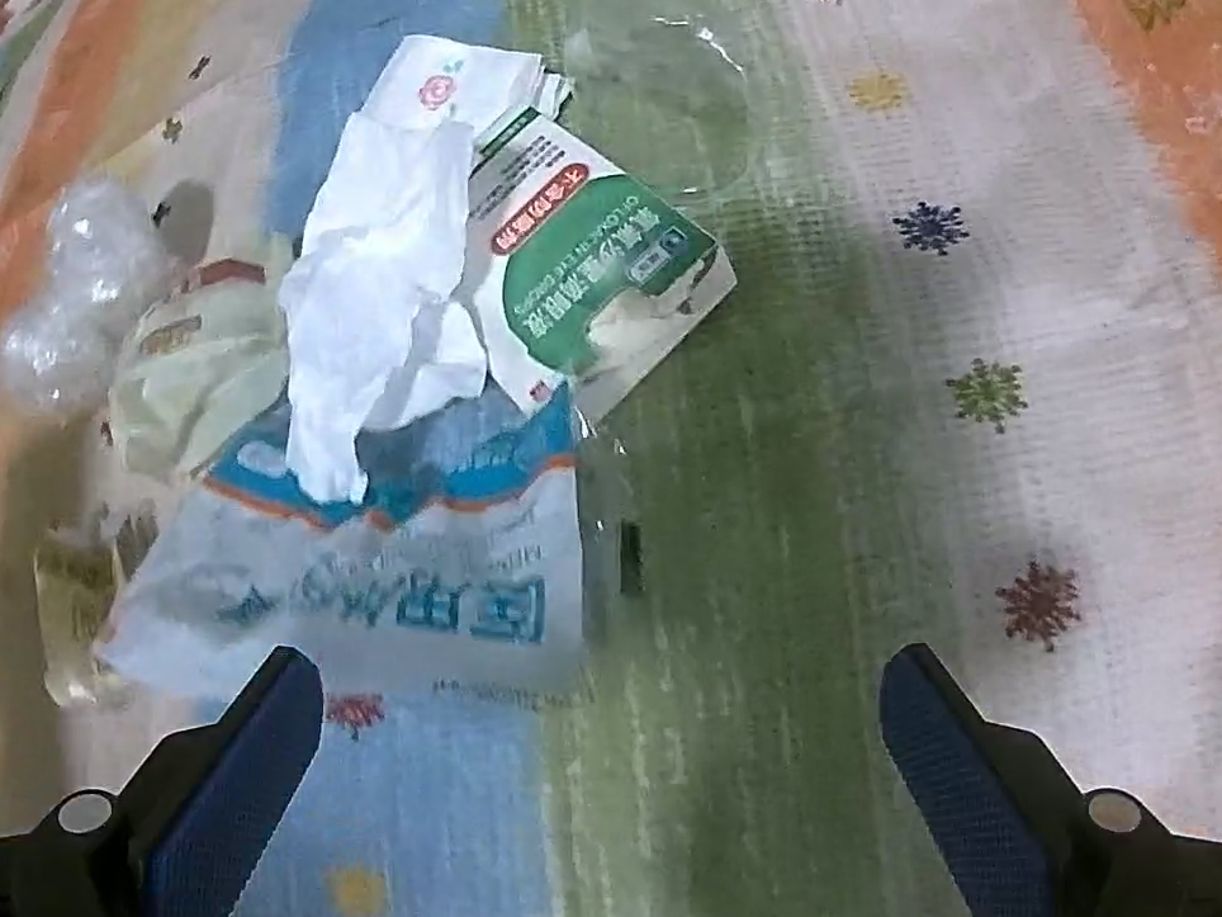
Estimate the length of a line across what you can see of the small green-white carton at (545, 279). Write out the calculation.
Actual size ≈ 6.5 cm
Opposite edges: (484, 341), (641, 184)
Apparent size = sqrt((641 - 484)^2 + (341 - 184)^2) = 222 px
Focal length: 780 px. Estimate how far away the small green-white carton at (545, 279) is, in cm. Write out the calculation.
Distance from the camera = focal length * actual size / apparent size = 780 * 6.5 / 222 = 22.8 cm
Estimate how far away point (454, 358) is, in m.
0.21
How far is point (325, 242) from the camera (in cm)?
23.2
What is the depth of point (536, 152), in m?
0.24
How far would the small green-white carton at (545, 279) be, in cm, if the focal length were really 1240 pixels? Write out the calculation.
Distance from the camera = focal length * actual size / apparent size = 1240 * 6.5 / 222 = 36.3 cm
